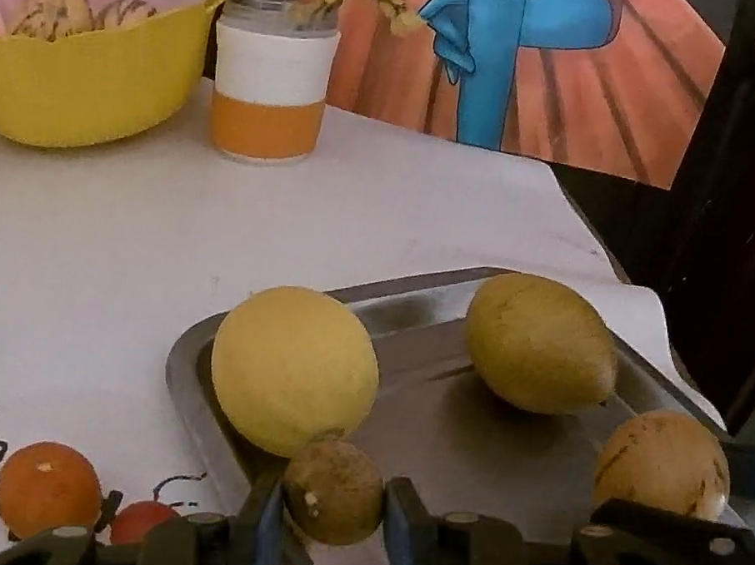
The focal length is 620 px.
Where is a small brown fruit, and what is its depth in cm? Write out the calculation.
Location: (334, 490)
Edge pixels: (285, 490), (382, 490)
Apparent span = 382 − 285 = 97 px
Actual span ≈ 2.3 cm
Distance = focal length × actual span ÷ apparent span = 620 × 2.3 ÷ 97 = 14.7 cm
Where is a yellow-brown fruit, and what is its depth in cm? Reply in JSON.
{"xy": [541, 344], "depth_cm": 22.3}
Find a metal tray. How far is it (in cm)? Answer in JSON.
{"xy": [416, 299], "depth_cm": 28.7}
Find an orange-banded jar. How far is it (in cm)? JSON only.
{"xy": [267, 91], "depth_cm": 37.1}
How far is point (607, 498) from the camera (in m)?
0.173
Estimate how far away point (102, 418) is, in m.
0.215
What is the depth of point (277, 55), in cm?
35.4
